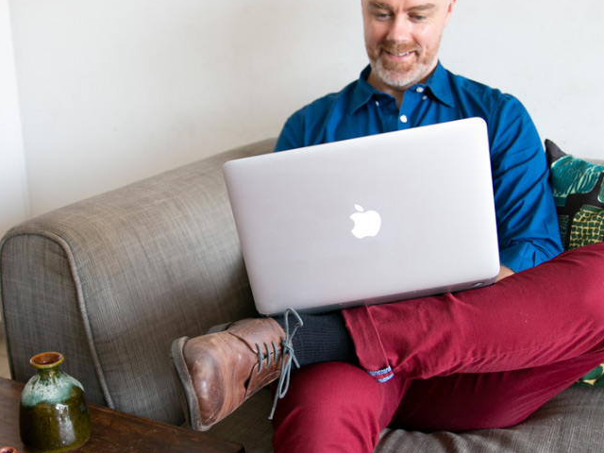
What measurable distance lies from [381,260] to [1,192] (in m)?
1.80

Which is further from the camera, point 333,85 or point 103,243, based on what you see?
point 333,85

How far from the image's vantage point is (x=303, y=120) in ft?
5.76

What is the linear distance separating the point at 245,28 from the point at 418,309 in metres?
1.16

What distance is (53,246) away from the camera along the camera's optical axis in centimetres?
126

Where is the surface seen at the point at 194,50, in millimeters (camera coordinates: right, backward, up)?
(-315, -2155, 516)

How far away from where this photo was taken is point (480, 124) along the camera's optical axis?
1074 mm

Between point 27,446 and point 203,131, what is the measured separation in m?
1.26

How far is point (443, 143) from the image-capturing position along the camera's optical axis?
3.52ft

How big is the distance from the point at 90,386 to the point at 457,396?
643 millimetres

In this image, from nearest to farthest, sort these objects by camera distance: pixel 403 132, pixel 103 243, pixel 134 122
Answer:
pixel 403 132 → pixel 103 243 → pixel 134 122

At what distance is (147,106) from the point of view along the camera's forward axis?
2.28 m

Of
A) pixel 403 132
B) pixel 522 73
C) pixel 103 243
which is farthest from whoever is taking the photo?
pixel 522 73

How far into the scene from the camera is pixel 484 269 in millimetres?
1172

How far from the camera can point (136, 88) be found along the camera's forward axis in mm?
2285

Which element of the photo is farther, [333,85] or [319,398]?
[333,85]

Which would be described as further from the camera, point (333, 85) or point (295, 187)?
point (333, 85)

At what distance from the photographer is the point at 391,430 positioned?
1304mm

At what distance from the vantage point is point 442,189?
109cm

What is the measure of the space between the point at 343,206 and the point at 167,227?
0.46 m

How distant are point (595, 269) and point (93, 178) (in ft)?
5.65

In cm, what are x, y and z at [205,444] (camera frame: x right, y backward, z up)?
(-15, -114, -33)

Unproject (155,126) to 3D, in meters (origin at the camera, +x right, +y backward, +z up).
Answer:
(-0.46, -2.29, 0.31)
